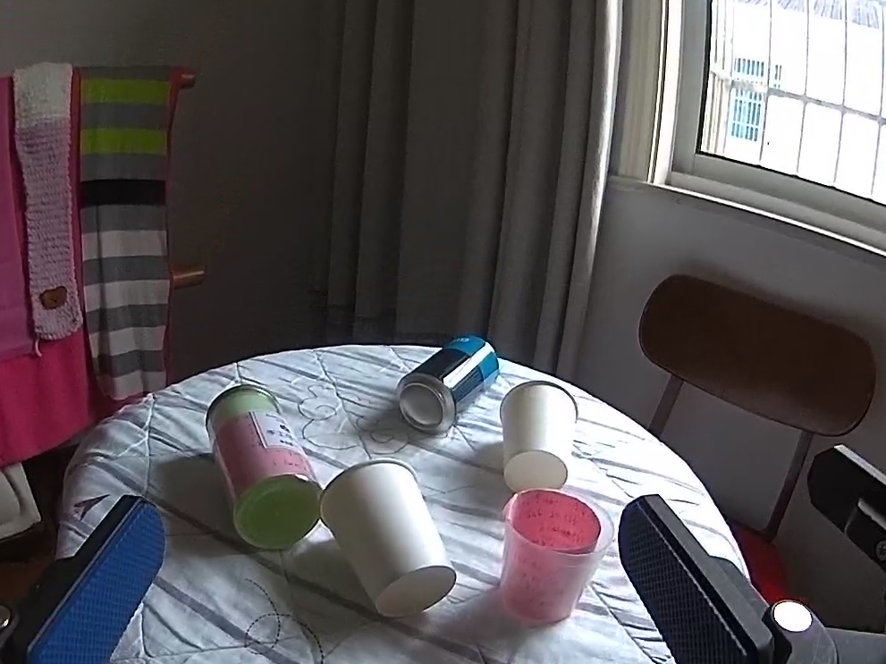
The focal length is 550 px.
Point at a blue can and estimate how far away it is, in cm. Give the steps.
Pixel: (447, 381)
Edge pixels: (427, 358), (465, 405)
Size in the image = √((465 − 427)² + (405 − 358)²) = 60 px
Actual size ≈ 5.8 cm
Distance = focal length × actual size ÷ size in the image = 550 × 5.8 ÷ 60 = 53.2 cm
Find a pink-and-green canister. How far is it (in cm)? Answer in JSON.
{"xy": [264, 477], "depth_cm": 34.5}
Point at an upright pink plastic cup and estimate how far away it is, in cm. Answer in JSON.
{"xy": [550, 567], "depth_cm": 29.1}
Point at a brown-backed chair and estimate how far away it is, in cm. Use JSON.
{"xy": [758, 370], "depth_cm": 76.0}
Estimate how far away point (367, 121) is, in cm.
131.3
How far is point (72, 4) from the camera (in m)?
1.017
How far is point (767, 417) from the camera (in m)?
0.763
